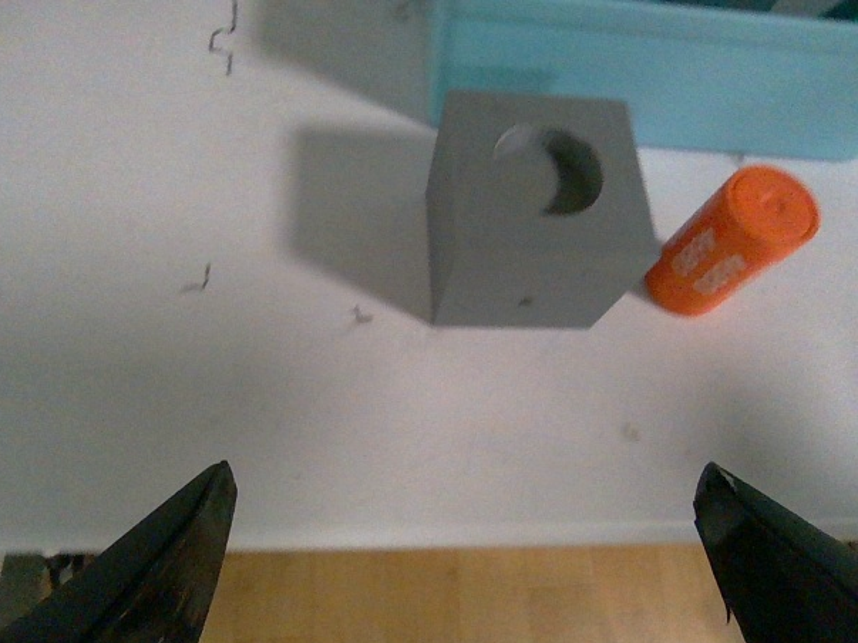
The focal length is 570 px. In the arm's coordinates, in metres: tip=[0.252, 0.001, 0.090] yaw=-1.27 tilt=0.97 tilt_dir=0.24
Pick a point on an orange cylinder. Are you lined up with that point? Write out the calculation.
Orange cylinder: pixel (761, 214)
Going straight down, the gripper lands at: (345, 601)
Offset right in the image ≈ 0.166 m
Offset up in the image ≈ 0.146 m
Image right, in the arm's axes = (cos(yaw), sin(yaw)) = (cos(-1.27), sin(-1.27)) = (0.296, -0.955)
Image up, in the arm's axes = (-sin(yaw), cos(yaw)) = (0.955, 0.296)
Move = offset right × image right + offset up × image up = 0.166 × (0.296, -0.955) + 0.146 × (0.955, 0.296) = (0.189, -0.115) m
Goal = tip + move = (0.252, 0.001) + (0.189, -0.115) = (0.441, -0.114) m
Length of the move = √(0.189² + (-0.115)²) = 0.221 m
Lined up (within 0.02 m)? 0.221 ≥ 0.02, so no
